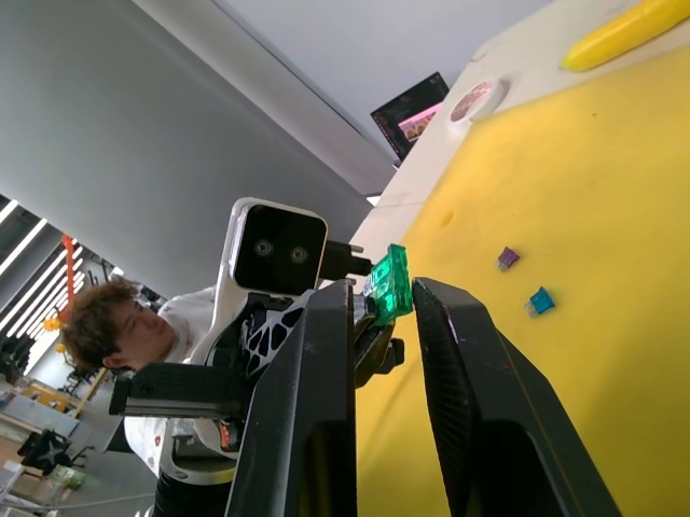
Give the depth of the spot at (431, 219) relative to the camera. Roughly is fine.
Answer: 52 centimetres
The spot at (656, 38) further away than the spot at (195, 451)? (Y/N)
Answer: Y
How far does the spot at (519, 175) lie from the point of view of this shot? Roughly is fine.
Answer: 42 centimetres
For the spot at (538, 211) and the spot at (487, 43), whose distance to the camera is larger?
Answer: The spot at (487, 43)
Compute the depth of the spot at (205, 493) in camera coordinates. Roughly is fine.
Answer: 27 centimetres
Estimate, in the real 3D scene, the distance from the spot at (195, 451) to the spot at (431, 219). Roughly is fine.
Answer: 36 centimetres
